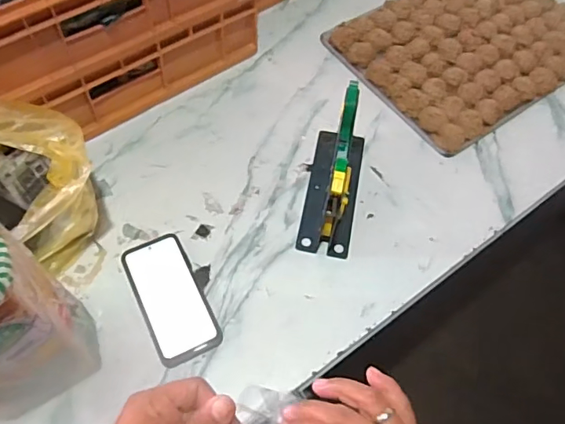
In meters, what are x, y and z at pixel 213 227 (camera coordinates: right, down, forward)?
(-0.099, 0.022, 0.727)

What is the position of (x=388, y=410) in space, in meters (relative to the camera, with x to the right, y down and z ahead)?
(0.069, 0.130, 0.335)

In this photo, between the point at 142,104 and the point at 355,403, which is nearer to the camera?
the point at 355,403

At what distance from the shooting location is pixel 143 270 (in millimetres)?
674

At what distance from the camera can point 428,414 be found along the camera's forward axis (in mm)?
1491

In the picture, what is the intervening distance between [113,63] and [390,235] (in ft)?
1.54

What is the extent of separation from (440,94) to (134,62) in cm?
50.2

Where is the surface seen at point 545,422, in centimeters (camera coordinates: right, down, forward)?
(74.9, 59.7, 145.7)

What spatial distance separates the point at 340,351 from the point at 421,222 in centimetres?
23.0

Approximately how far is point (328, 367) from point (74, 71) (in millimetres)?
523

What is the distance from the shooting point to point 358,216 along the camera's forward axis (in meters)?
0.75

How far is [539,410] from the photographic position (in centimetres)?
146.9

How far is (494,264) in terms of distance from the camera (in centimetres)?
154.8

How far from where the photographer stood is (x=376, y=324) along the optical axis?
66.1 centimetres

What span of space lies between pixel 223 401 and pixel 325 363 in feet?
1.06

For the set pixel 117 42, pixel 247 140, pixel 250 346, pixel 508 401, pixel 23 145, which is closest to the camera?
pixel 23 145

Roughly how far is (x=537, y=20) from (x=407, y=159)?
43.0 centimetres

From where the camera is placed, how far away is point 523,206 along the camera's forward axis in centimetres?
76.2

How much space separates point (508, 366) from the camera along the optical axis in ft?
4.93

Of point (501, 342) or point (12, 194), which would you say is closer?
point (12, 194)

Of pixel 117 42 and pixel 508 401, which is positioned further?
pixel 508 401

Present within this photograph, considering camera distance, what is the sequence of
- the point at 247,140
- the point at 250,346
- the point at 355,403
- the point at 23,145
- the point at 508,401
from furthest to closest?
1. the point at 508,401
2. the point at 247,140
3. the point at 250,346
4. the point at 23,145
5. the point at 355,403

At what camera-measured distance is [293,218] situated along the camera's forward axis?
735 mm
